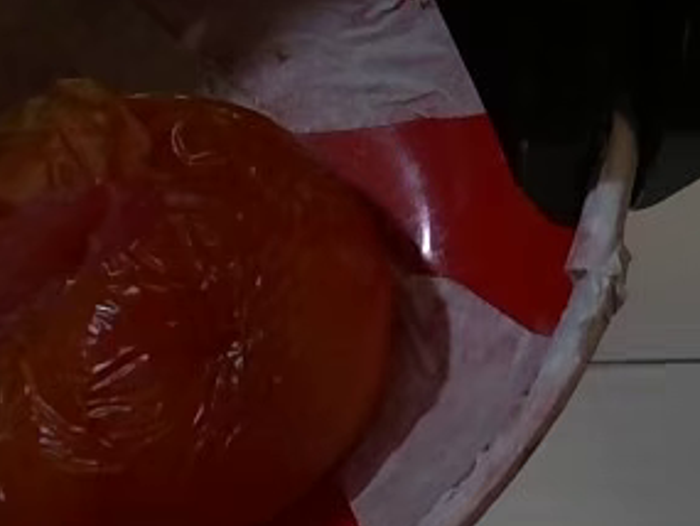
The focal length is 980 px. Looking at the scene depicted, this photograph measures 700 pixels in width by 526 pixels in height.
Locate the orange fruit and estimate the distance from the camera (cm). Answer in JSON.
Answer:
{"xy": [141, 352], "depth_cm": 12.5}

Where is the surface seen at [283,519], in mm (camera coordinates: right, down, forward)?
(-9, 35, 134)

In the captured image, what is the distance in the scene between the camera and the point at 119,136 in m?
0.139

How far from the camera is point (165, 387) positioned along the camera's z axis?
12.5cm

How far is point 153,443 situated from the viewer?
0.125 metres

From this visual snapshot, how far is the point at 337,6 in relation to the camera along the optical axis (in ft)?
0.524

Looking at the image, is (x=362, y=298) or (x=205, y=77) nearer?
(x=362, y=298)

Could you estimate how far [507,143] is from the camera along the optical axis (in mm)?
83

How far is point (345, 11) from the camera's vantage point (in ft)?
0.523

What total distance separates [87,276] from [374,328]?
3.8cm

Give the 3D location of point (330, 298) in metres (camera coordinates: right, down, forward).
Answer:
(-0.002, 0.005, 0.134)

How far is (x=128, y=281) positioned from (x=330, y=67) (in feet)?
0.178

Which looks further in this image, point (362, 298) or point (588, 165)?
point (362, 298)

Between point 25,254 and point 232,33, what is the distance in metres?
0.054

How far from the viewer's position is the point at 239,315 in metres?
0.128

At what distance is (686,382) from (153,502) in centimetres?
50.2

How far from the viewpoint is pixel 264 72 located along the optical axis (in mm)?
168

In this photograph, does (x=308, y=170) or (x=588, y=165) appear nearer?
(x=588, y=165)
